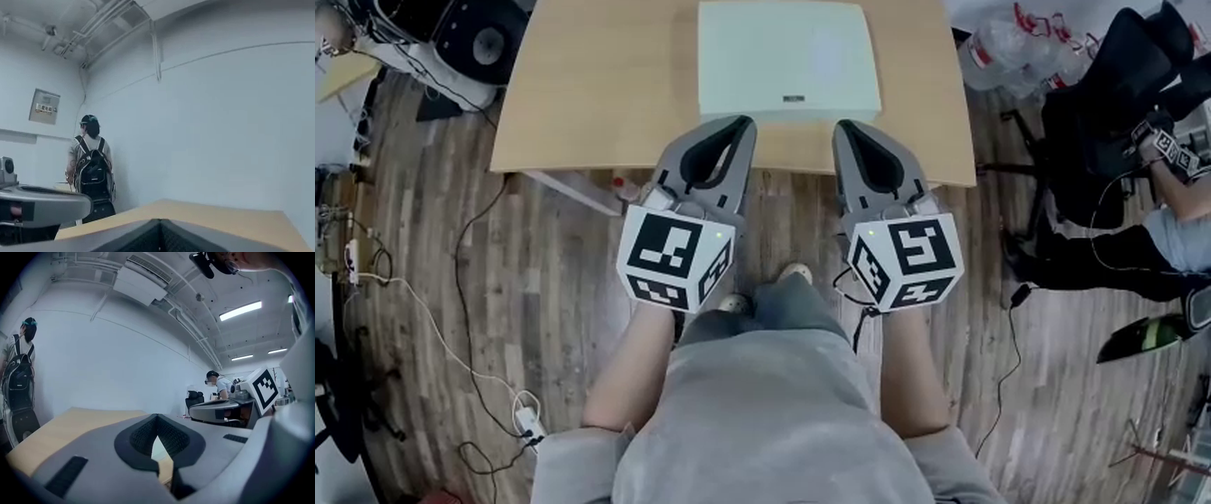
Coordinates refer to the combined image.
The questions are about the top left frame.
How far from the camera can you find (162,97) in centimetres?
151.1

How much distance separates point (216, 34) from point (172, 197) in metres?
1.790

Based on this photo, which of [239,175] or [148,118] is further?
[148,118]

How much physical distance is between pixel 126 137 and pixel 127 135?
26 mm

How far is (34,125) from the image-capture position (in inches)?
71.38

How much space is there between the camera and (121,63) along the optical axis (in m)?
2.146

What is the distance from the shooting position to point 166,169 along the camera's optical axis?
128.2 centimetres

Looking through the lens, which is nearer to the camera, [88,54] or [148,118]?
[148,118]

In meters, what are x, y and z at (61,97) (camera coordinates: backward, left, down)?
(-2.260, 1.751, -0.568)

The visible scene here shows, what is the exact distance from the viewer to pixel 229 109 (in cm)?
109.1

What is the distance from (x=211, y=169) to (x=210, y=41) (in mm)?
1344

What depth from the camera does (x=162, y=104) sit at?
58.70 inches

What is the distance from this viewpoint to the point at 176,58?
1534 mm

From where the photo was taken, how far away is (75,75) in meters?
2.532

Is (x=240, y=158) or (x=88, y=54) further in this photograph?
(x=88, y=54)

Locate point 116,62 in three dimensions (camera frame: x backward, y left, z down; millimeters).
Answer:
(-2248, 700, -1091)

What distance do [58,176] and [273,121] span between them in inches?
116.45
